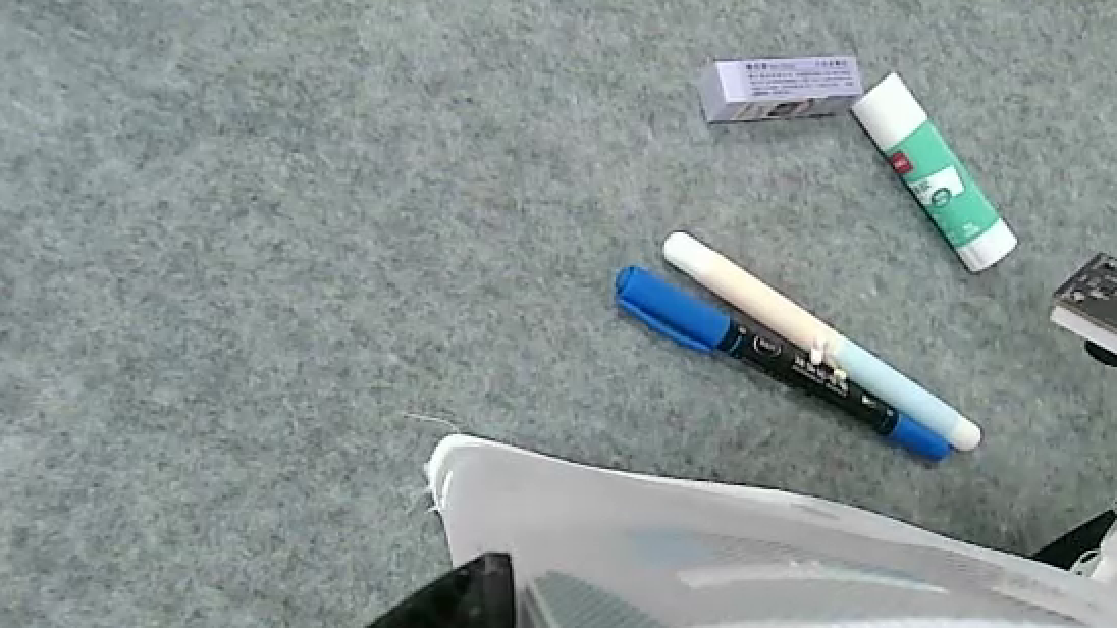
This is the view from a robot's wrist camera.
End to end, the glue stick spans about eight centimetres.
The glue stick has a depth from the camera of thirty-two centimetres.
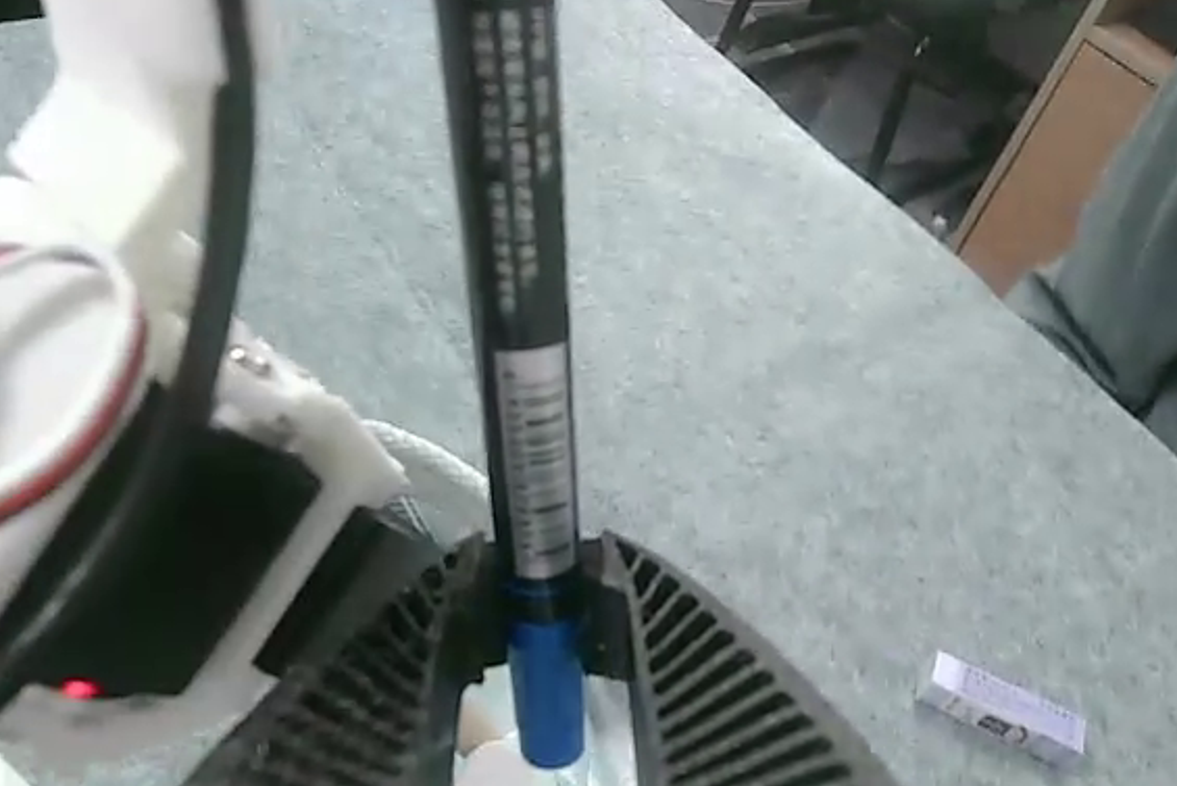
The white eraser has a depth from the camera of thirty-six centimetres.
